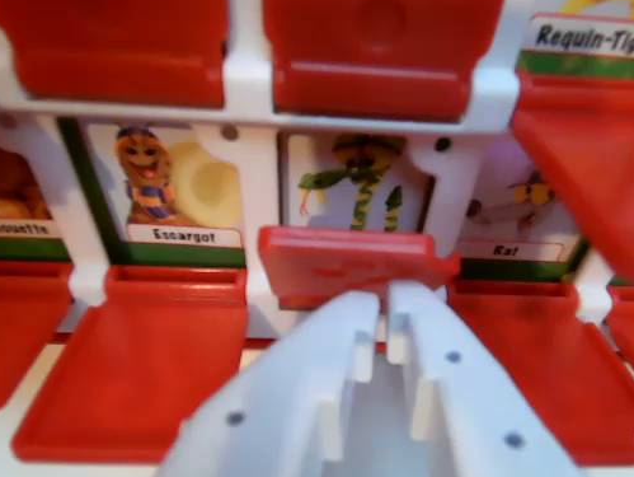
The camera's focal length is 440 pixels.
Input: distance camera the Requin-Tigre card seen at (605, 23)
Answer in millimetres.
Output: 57 millimetres
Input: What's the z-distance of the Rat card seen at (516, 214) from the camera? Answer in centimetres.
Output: 7.9 centimetres
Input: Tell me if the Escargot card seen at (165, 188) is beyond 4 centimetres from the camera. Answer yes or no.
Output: yes
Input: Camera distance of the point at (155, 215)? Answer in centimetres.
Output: 8.1 centimetres
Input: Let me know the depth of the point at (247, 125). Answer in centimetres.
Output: 6.1 centimetres
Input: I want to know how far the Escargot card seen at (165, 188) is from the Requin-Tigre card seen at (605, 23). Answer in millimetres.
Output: 70 millimetres
